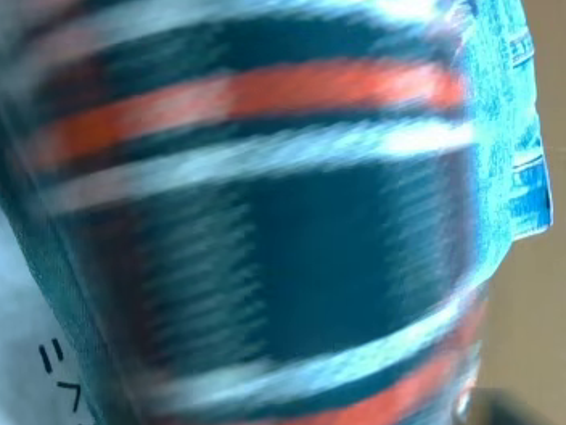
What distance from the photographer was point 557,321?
44.4cm

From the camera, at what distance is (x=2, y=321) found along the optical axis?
17.0 cm

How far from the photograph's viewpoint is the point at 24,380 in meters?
0.177

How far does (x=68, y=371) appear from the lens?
7.21 inches

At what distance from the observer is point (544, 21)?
0.364 m

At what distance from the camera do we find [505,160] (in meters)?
0.224

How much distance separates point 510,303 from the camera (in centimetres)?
46.9

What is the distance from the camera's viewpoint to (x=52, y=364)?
181 mm

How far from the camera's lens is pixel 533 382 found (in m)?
0.486
